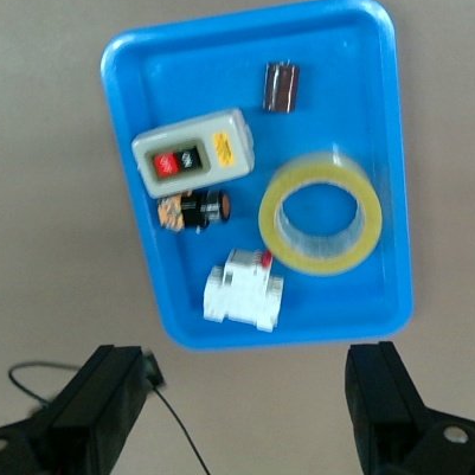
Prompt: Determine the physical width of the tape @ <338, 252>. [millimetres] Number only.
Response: 110

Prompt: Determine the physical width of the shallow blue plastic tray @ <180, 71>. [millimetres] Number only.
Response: 262

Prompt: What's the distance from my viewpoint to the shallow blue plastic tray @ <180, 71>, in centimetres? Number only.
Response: 44

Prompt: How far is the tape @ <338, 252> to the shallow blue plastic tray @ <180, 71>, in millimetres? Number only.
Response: 230

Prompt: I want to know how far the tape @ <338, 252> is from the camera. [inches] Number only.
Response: 17

